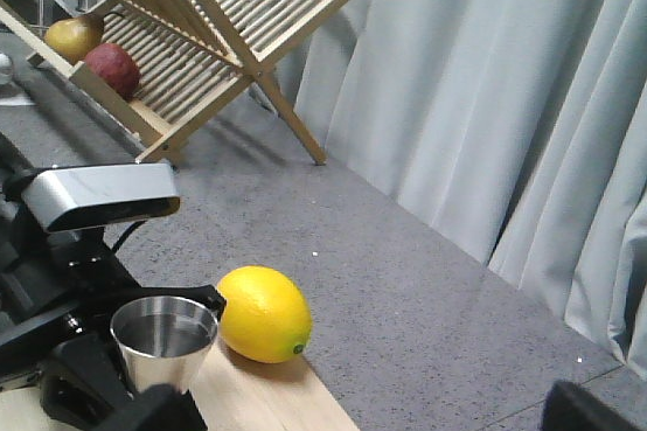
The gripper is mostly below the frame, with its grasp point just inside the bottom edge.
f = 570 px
Q1. Does the lemon at (266, 320) lie on the left-hand or right-hand side of the gripper?
A1. left

